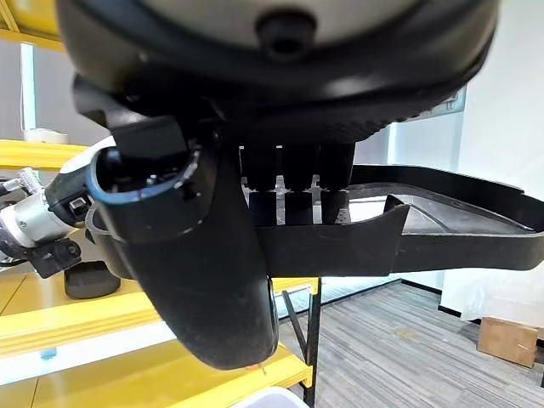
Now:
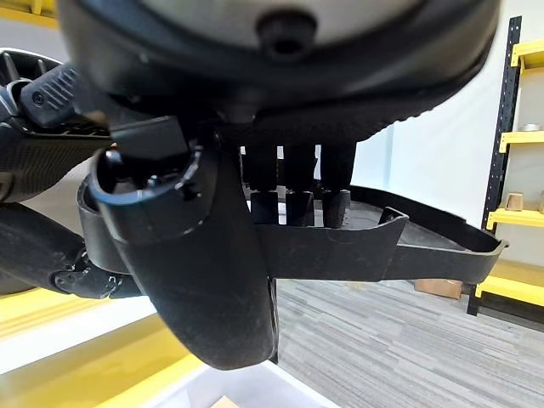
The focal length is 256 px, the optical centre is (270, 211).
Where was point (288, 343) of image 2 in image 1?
[326, 389]
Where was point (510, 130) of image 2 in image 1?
out of view
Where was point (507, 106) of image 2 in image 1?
out of view
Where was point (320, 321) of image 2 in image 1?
[363, 370]
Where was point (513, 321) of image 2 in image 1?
out of view
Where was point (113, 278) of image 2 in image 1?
hidden
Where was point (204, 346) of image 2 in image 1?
on the gripper
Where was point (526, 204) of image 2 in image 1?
out of view
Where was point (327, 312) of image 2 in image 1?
[372, 361]
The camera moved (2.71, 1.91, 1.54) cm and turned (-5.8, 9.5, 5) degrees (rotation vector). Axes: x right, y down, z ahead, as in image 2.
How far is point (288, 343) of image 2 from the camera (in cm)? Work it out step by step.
Same point in image 1: (326, 389)
Lens distortion: small
With the camera's turn undone = (326, 389) rotated by (5.8, -9.5, -5) degrees = (294, 346)
Parallax in x = 294 - 288 = 6 px, too small to triangulate
Estimated depth: about 115.9 cm
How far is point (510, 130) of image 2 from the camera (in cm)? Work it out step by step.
Same point in image 1: out of view, so can't triangulate
Estimated depth: about 125.0 cm
